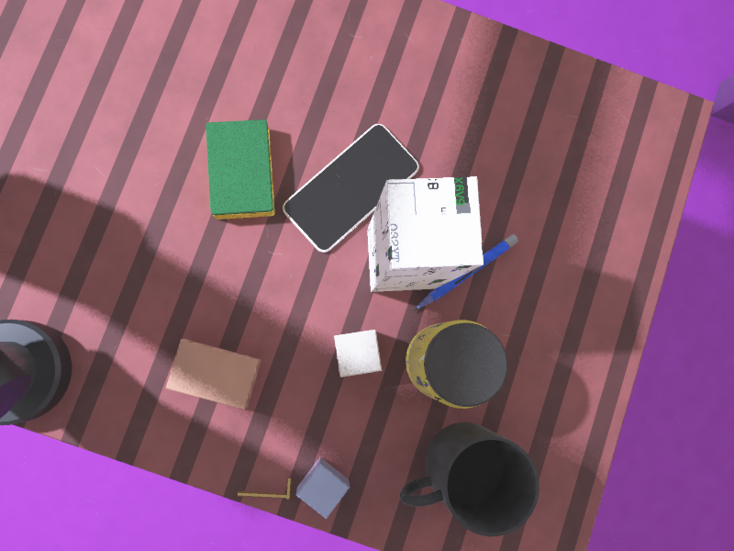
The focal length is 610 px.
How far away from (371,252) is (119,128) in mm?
311

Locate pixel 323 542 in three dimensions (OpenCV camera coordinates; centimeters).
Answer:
(-10.9, 66.7, 153.8)

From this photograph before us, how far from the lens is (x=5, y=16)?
682 mm

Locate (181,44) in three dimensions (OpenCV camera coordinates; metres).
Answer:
(-0.209, -0.260, 0.692)

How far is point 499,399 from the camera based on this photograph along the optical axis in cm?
67.4

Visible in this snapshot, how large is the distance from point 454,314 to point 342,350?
138 mm

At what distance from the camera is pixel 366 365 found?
0.62 m

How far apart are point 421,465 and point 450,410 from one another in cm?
6.6

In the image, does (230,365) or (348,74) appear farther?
(348,74)

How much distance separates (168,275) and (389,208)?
30.3cm

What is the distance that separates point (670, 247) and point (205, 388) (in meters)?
0.54

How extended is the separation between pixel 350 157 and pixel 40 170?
33.6 cm

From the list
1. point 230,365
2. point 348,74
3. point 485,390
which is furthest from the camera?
point 348,74

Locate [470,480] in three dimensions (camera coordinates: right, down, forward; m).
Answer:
(0.111, 0.220, 0.658)

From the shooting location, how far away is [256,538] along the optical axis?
1.53 meters

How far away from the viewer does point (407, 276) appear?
536mm

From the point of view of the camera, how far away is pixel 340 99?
69.9 cm

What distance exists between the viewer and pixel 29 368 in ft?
1.96

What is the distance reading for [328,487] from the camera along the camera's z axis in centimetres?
61.3

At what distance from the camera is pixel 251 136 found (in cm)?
65.7

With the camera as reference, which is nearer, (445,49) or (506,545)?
(506,545)

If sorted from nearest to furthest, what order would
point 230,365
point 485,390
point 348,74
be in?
point 485,390 → point 230,365 → point 348,74

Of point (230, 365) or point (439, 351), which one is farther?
point (230, 365)
